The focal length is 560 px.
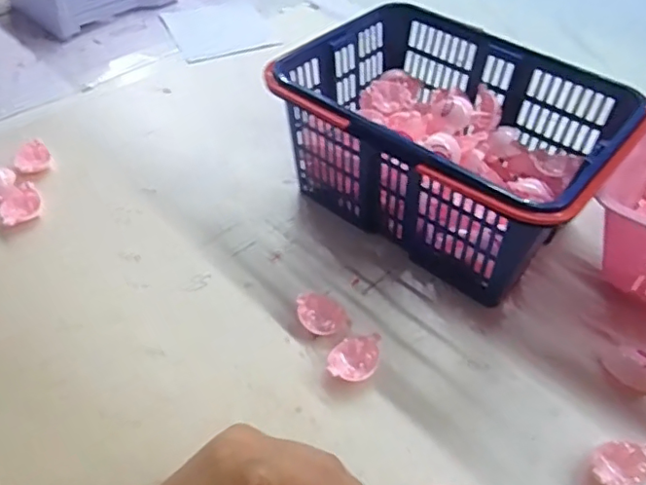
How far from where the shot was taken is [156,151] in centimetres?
50.9

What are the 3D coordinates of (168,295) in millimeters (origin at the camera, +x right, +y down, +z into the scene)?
(-111, 38, 404)

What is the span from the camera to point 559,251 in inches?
17.25

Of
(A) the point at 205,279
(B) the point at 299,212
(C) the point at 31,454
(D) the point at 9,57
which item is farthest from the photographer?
(D) the point at 9,57

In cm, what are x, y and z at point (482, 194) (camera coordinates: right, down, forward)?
(9.2, -2.8, 32.2)

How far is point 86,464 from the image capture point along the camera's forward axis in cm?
32.6

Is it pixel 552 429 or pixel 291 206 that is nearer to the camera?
pixel 552 429

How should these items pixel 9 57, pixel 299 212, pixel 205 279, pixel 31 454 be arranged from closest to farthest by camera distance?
pixel 31 454, pixel 205 279, pixel 299 212, pixel 9 57

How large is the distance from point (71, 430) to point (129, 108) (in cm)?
32.8

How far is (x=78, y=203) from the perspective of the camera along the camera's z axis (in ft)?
1.513

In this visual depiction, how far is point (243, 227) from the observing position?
44.8 cm

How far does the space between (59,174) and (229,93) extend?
0.185 m

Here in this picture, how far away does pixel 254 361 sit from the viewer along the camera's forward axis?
1.200 ft

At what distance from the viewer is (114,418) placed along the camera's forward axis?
1.126 feet

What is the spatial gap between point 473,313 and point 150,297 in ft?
0.757

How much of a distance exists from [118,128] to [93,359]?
0.249 m

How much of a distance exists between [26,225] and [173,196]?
0.373 feet

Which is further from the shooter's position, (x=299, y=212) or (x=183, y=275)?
(x=299, y=212)

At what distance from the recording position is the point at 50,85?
1.912 ft

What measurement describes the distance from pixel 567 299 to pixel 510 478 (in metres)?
0.145

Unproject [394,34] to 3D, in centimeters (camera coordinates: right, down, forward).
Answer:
(6.1, -17.8, 48.1)

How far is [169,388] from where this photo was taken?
0.355 m
